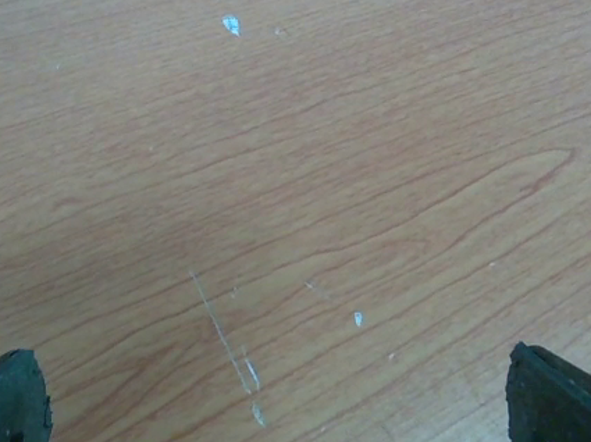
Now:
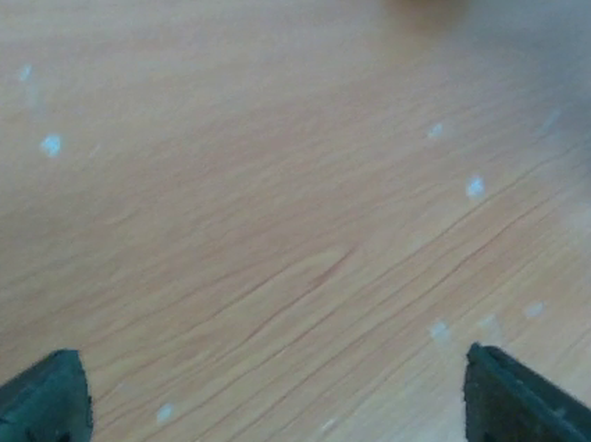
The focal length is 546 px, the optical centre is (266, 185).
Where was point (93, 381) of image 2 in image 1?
[282, 278]
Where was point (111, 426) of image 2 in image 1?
[301, 327]
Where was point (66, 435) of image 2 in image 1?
on the gripper
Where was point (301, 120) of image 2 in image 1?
out of view
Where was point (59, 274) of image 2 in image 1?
[243, 163]
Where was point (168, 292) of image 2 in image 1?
[360, 189]
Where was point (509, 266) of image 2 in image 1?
out of view
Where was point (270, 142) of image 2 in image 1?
[473, 25]
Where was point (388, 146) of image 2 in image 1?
out of view
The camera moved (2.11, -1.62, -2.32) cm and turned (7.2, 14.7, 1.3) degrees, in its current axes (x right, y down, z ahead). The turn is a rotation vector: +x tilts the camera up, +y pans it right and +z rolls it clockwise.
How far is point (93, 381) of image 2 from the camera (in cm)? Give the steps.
Same point in image 1: (282, 278)
Lens distortion: small
With the camera's turn undone = (282, 278) rotated by (-7.2, -14.7, -1.3) degrees = (141, 356)
Disparity in x = 141 - 93 = 48 px
Pixels from centre = 141 - 266 = -125 px
Depth = (focal length * move right - pixels from centre * move ahead) / disparity = (546 * 2.11 - (-125) * (-2.32)) / 48 = (1152.06 - 290) / 48 = 862.06 / 48 = 18.0 cm
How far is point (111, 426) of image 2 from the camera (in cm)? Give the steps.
Same point in image 1: (301, 327)
Lens distortion: small
With the camera's turn undone = (301, 327) rotated by (-7.2, -14.7, -1.3) degrees = (162, 407)
Disparity in x = 162 - 111 = 51 px
Pixels from centre = 162 - 266 = -104 px
Depth = (focal length * move right - pixels from centre * move ahead) / disparity = (546 * 2.11 - (-104) * (-2.32)) / 51 = (1152.06 - 241.28) / 51 = 910.78 / 51 = 17.9 cm
